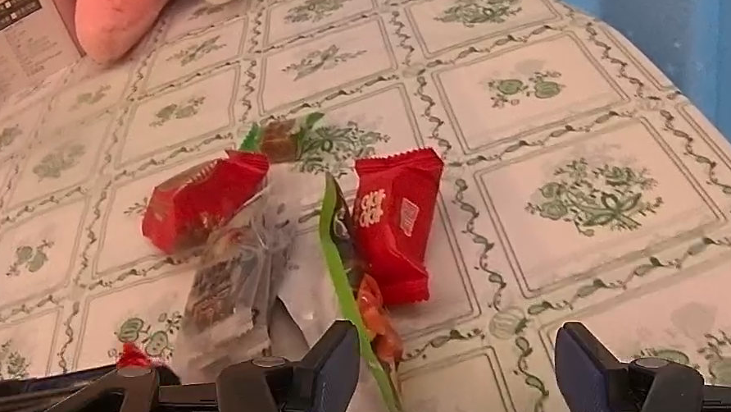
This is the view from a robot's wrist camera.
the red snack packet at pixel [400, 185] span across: 3.0 cm
